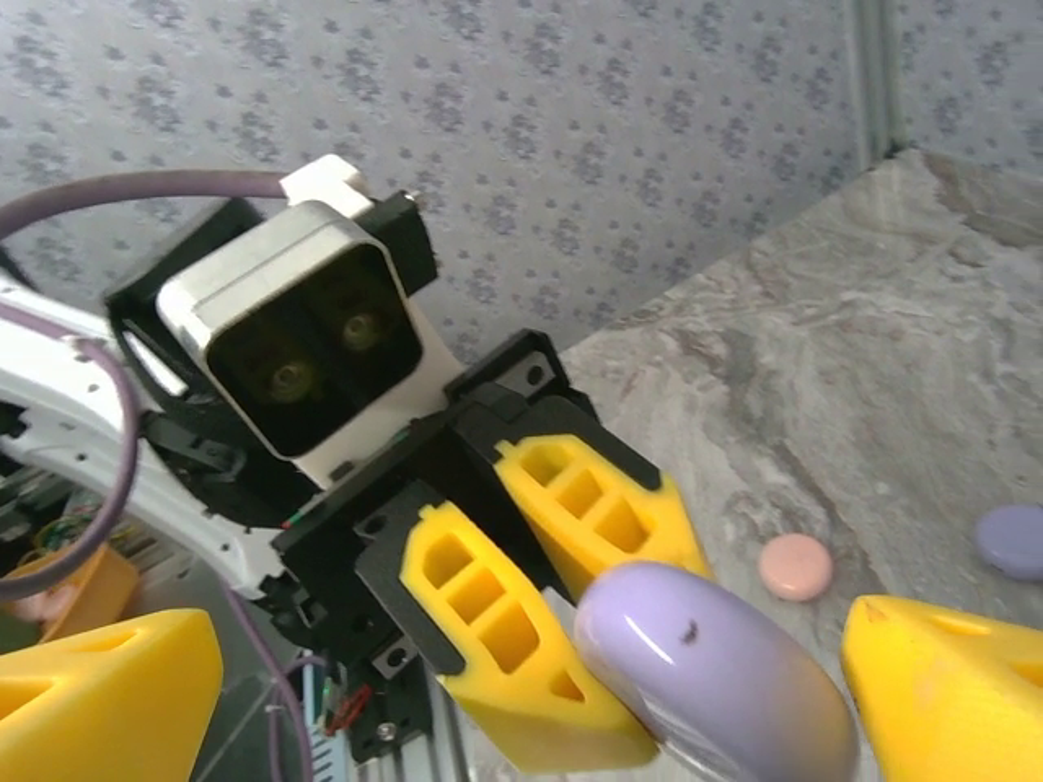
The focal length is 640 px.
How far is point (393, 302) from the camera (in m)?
0.14
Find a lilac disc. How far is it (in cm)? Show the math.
Pixel: (1007, 536)
Edge pixels: (1009, 507), (1009, 575)
Apparent size = 575 - 507 = 68 px
Actual size: about 4.4 cm
Distance from the camera = focal length * actual size / apparent size = 640 * 4.4 / 68 = 41.4 cm
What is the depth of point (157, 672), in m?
0.08
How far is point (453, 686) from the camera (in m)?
0.12
